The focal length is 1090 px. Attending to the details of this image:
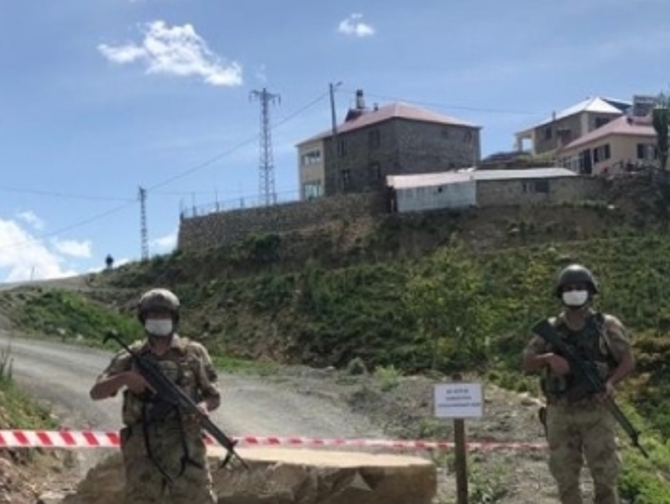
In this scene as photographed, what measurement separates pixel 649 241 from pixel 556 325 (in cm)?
5151

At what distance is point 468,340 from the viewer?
2659 cm

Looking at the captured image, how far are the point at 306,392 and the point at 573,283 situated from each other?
13.4 metres

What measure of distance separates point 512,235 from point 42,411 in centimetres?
4312

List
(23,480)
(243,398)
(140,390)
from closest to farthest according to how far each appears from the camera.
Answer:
(140,390) → (23,480) → (243,398)

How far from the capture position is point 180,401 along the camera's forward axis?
268 inches

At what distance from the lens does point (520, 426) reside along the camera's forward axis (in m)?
14.4

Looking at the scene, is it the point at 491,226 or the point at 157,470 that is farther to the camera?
the point at 491,226

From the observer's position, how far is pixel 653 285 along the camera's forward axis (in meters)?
50.7

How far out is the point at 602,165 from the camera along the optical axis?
7966cm

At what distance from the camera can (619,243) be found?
2230 inches

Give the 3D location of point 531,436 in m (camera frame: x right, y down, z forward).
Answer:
(2.50, 2.35, 13.84)

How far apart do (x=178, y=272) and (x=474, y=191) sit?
56.9 feet

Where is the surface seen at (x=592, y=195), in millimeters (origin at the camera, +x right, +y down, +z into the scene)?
(14526, -3075, 63055)

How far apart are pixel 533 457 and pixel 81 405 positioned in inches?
375

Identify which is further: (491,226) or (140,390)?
(491,226)

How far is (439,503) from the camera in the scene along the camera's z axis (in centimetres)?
1088

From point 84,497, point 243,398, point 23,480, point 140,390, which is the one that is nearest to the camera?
point 140,390

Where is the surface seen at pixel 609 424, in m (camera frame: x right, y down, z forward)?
(2.02, 1.28, 8.04)

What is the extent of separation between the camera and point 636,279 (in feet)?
169

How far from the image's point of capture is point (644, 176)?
211 feet

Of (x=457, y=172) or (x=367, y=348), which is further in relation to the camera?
(x=457, y=172)

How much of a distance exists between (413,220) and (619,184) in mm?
12777
